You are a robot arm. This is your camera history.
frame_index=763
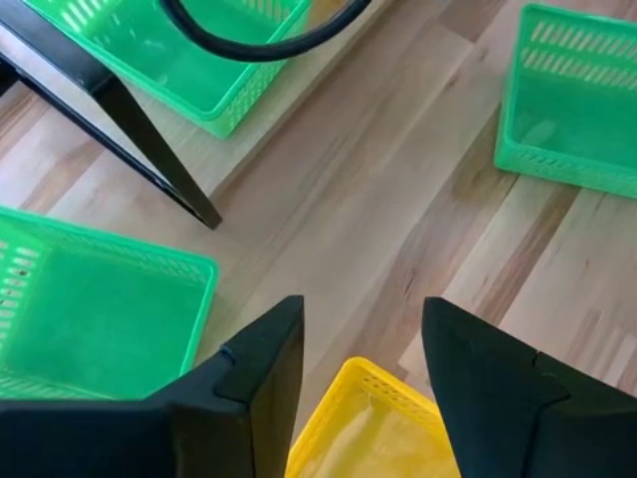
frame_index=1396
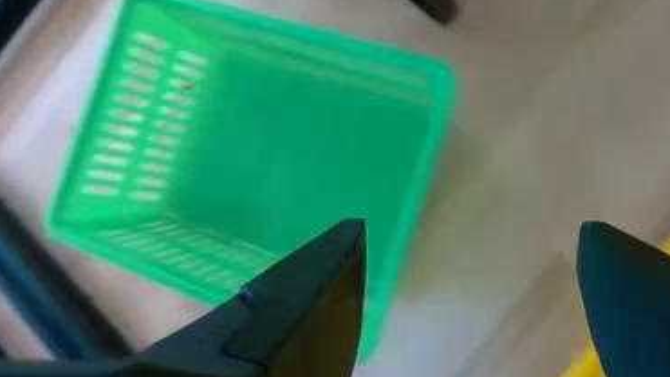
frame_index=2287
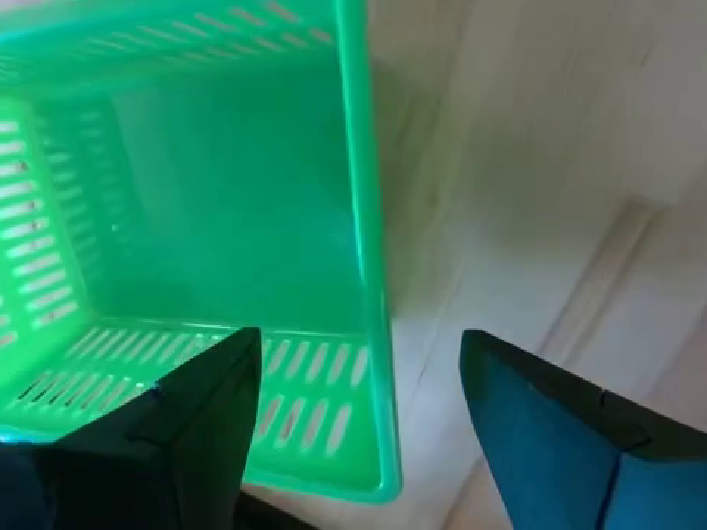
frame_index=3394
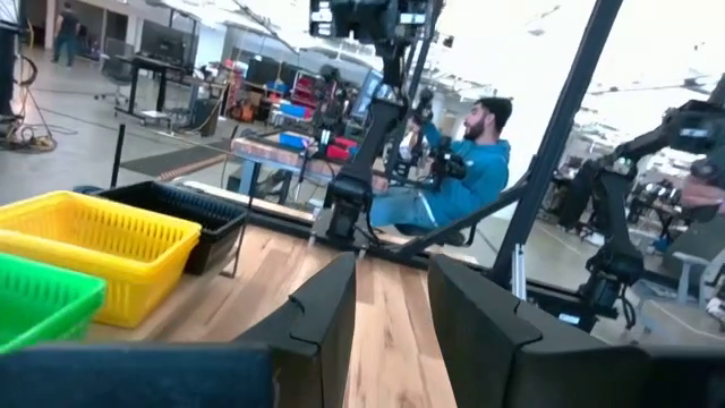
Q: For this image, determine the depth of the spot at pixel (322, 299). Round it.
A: It's about 7 centimetres away.
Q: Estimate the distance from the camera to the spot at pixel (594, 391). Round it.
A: Approximately 4 centimetres.
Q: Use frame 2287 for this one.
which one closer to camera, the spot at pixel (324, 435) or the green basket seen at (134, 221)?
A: The spot at pixel (324, 435) is closer.
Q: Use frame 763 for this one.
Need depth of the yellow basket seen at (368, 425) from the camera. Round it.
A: The camera is 28 centimetres from the yellow basket seen at (368, 425).
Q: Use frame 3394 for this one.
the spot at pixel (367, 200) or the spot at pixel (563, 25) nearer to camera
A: That would be the spot at pixel (367, 200).
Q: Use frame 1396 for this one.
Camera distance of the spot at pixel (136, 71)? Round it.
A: Roughly 27 centimetres from the viewpoint.
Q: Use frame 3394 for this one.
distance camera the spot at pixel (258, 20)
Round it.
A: 398 centimetres, roughly.
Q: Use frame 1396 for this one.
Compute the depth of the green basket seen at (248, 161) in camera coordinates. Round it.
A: It's 30 centimetres away.
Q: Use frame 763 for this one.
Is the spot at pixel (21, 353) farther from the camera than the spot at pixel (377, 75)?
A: no
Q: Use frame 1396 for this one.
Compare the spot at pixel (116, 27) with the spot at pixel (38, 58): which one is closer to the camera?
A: The spot at pixel (116, 27), I think.
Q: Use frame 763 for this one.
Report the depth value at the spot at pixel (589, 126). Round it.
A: Maybe 33 centimetres.
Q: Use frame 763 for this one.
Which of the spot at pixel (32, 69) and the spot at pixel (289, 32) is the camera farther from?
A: The spot at pixel (32, 69), it's more distant.
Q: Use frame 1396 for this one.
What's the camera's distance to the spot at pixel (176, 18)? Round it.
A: It's 27 centimetres away.
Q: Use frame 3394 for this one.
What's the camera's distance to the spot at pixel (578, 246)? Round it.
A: The camera is 373 centimetres from the spot at pixel (578, 246).
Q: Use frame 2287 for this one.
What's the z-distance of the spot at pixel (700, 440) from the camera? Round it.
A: I'd say 6 centimetres.
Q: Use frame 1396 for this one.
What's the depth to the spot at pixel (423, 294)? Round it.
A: Looks like 26 centimetres.
